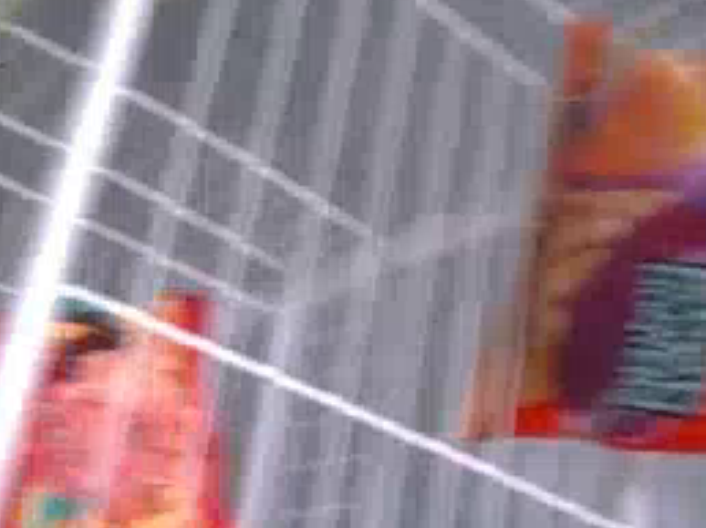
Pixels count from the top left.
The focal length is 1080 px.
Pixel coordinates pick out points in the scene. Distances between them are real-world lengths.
Question: Based on this photo, what's the distance between pixel <543, 354> and pixel <669, 67>? Reply in plain English.
Answer: About 0.118m apart.

Question: Give the depth of pixel <543, 354> relative to the camera. Reply in plain English.
Answer: I'd say 0.380m.

Question: What's the depth of pixel <559, 299> in this frame? Reply in plain English.
Answer: I'd say 0.384m.

Question: What is the depth value of pixel <638, 105>? Reply in plain English.
Answer: Pixel <638, 105> sits about 0.397m away.

Question: Compute the depth of pixel <669, 67> in camera coordinates. Reply in plain English.
Answer: Its depth is about 0.399m.

